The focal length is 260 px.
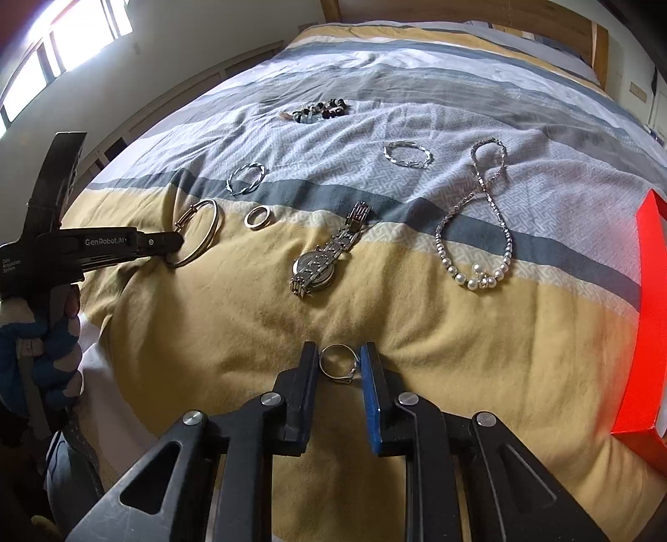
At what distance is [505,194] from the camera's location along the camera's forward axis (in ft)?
0.48

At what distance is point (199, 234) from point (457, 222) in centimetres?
18.7

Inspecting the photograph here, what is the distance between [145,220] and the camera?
0.21 meters

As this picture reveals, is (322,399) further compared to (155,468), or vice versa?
(322,399)

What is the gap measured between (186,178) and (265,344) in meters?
0.23

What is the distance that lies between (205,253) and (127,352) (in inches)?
3.56

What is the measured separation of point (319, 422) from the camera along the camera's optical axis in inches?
3.69

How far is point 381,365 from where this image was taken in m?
0.10

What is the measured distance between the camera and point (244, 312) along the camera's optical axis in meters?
0.13

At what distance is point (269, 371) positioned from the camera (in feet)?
0.35

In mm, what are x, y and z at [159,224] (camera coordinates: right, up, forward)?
(-170, 56, 194)

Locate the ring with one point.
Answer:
(336, 365)

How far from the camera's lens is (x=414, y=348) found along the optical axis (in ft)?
0.35

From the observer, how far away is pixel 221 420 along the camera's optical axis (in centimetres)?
6.7

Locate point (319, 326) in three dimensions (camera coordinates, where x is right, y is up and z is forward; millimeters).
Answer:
(-9, -20, 121)

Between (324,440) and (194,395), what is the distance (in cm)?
6.7

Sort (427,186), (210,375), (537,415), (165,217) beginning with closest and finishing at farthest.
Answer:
(537,415) → (210,375) → (427,186) → (165,217)

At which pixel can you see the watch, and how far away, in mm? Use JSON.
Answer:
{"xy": [321, 263], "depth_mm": 140}

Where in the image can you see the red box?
(644, 334)

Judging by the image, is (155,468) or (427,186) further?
(427,186)
